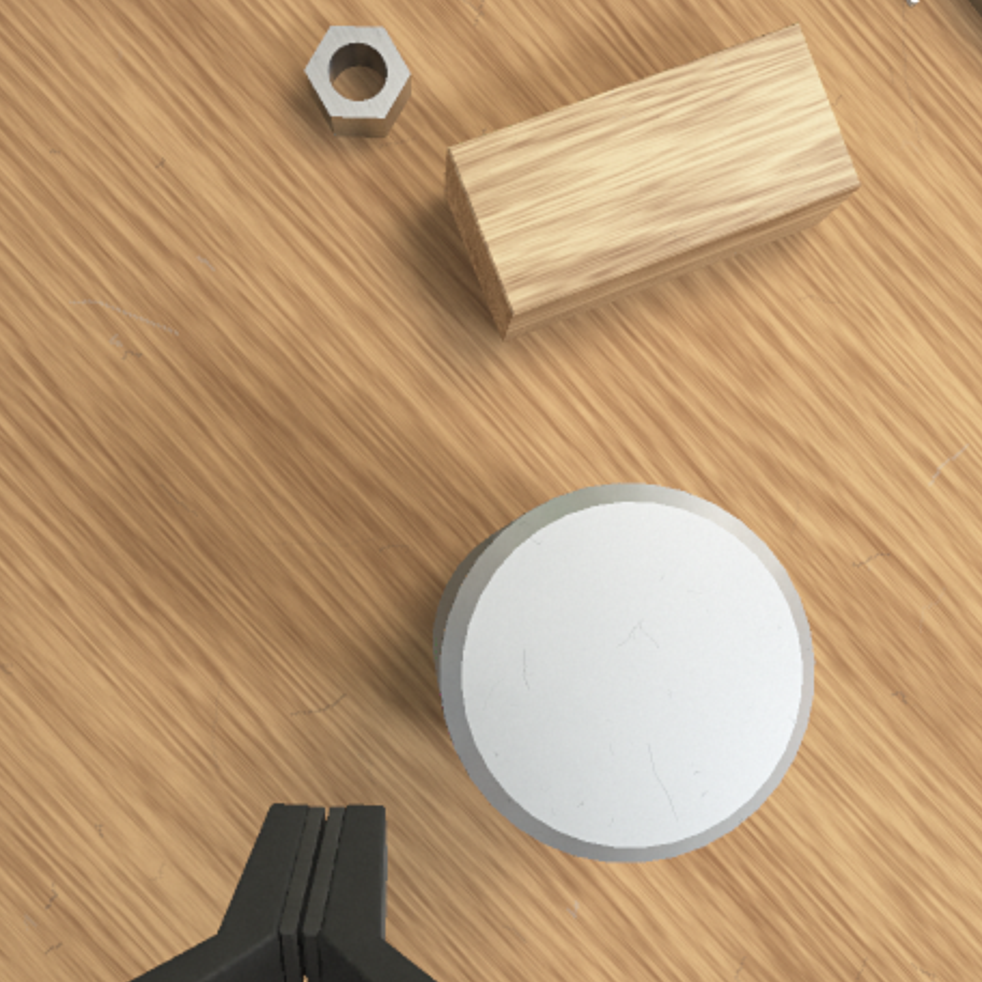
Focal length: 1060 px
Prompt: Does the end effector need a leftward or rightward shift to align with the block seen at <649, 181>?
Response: Right, judging by the image.

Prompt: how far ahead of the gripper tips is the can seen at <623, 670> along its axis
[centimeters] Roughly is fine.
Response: 4 centimeters along the approach axis.

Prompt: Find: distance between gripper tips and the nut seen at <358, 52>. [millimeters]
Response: Looks like 234 millimeters.

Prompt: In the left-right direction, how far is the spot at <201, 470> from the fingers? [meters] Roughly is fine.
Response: Estimate: 0.06 meters left.

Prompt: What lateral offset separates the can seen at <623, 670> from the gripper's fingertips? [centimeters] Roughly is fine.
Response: Around 5 centimeters right.

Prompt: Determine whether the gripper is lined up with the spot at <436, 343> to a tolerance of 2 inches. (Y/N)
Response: Y

